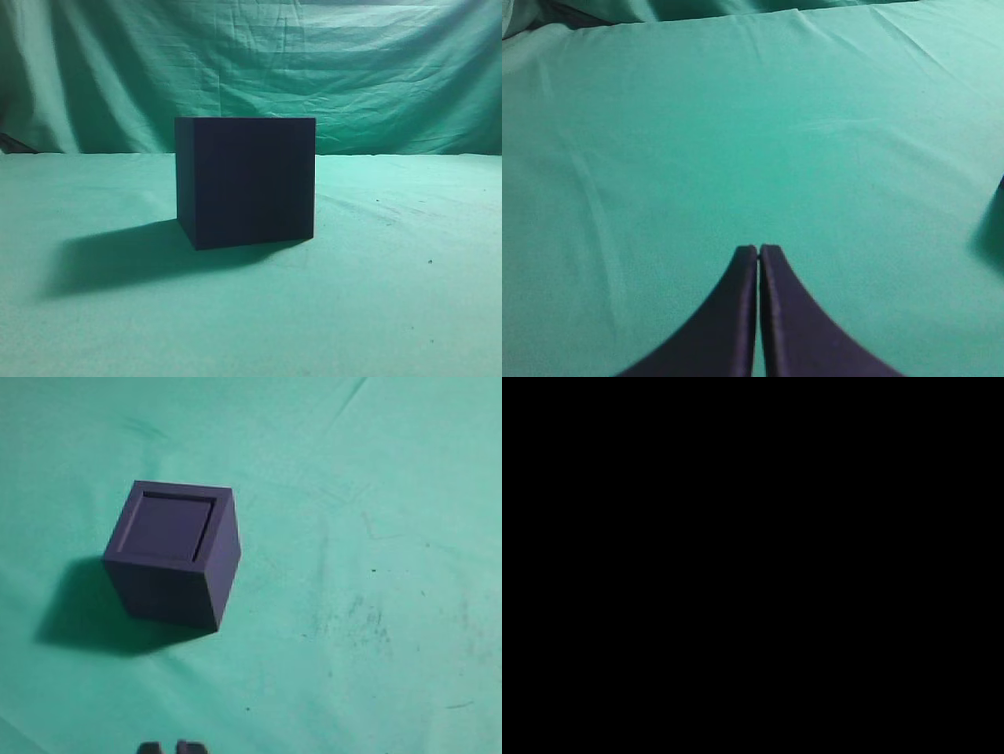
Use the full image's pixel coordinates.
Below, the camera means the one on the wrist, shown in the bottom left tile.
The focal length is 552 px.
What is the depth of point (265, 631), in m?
0.44
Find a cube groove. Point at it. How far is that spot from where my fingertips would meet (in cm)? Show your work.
Where the fingertips would meet: at (165, 738), depth ≈ 12.1 cm
Cube groove: at (168, 527), depth ≈ 40.8 cm
Ahead = object depth - fingertip depth = 40.8 - 12.1 = 28.7 cm
Right of the fingertips ≈ 0.0 cm
Down from the fingertips ≈ -9.5 cm
Straight-line distance = sqrt(ahead^2 + right^2 + down^2) = sqrt(28.7^2 + 0.0^2 + (-9.5)^2) = 30.2 cm
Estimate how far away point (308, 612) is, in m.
0.44
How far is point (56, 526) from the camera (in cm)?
54.6
